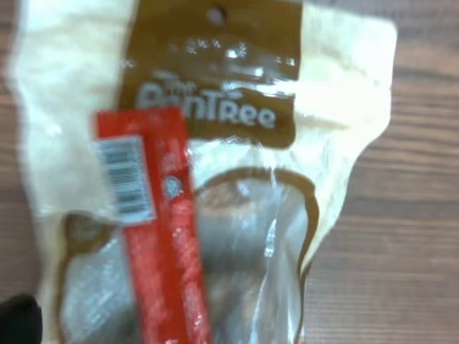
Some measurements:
Reading the camera's view from left to right, is the gripper reached after the barcode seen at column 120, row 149?
yes
Would the centre of the photo get closer to the barcode if the barcode were nudged slightly leftward?
no
